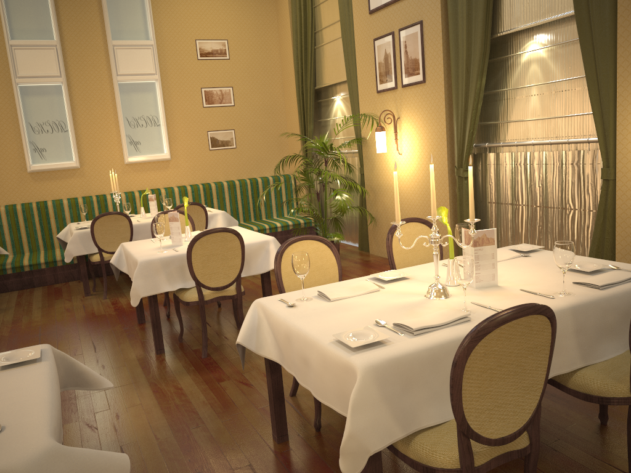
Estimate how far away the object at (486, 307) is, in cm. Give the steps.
Edge pixels: (470, 302), (501, 311)
True span ≈ 13.5 cm
Span in pixels = √((501 - 470)² + (311 - 302)²) = 32 px
Focal length ≈ 550 px
Depth = focal length · true span / span in pixels = 550 · 13.5 / 32 = 232.0 cm
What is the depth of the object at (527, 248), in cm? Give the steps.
Edge pixels: (508, 246), (542, 249)
True span ≈ 20.3 cm
Span in pixels = √((542 - 508)² + (249 - 246)²) = 34 px
Depth = focal length · true span / span in pixels = 550 · 20.3 / 34 = 328.4 cm
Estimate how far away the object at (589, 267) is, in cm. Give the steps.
Edge pixels: (568, 268), (610, 268)
True span ≈ 20.5 cm
Span in pixels = 610 - 568 = 42 px
Depth = focal length · true span / span in pixels = 550 · 20.5 / 42 = 268.5 cm
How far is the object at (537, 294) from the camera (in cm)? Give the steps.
Edge pixels: (520, 290), (554, 297)
True span ≈ 15.2 cm
Span in pixels = √((554 - 520)² + (297 - 290)²) = 35 px
Depth = focal length · true span / span in pixels = 550 · 15.2 / 35 = 238.9 cm
